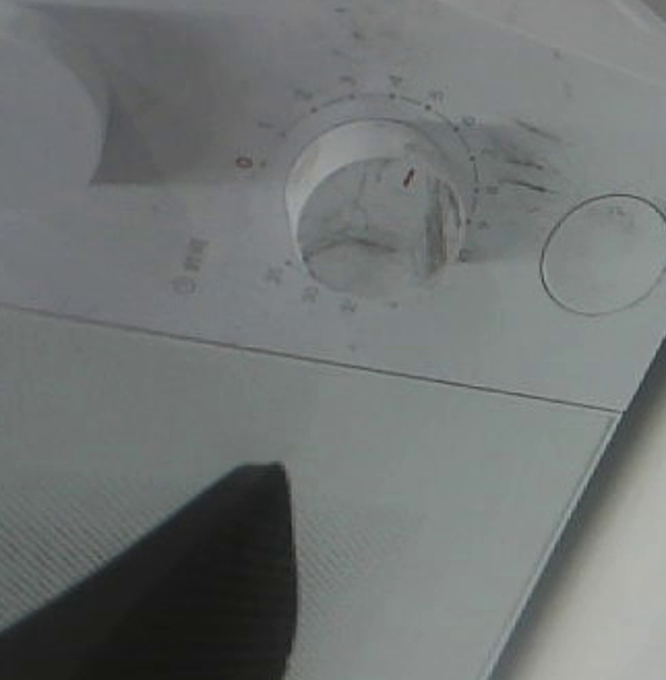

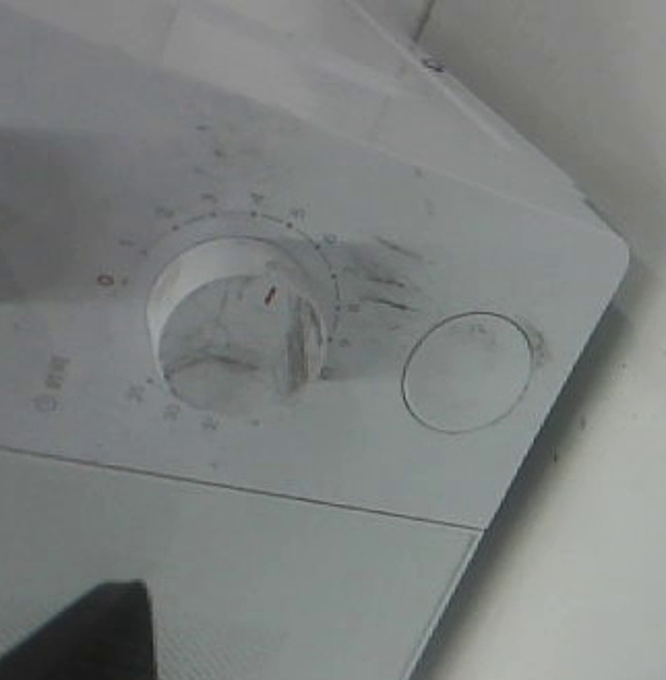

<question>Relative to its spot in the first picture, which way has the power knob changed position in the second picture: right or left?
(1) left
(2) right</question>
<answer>(1)</answer>
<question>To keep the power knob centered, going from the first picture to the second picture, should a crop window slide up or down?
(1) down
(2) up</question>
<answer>(1)</answer>
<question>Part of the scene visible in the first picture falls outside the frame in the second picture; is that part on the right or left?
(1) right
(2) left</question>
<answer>(2)</answer>
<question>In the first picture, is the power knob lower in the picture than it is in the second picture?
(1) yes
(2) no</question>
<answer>(2)</answer>
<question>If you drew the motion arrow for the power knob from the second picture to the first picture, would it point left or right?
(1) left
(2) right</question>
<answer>(2)</answer>
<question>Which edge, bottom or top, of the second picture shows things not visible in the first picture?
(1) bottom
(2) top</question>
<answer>(2)</answer>
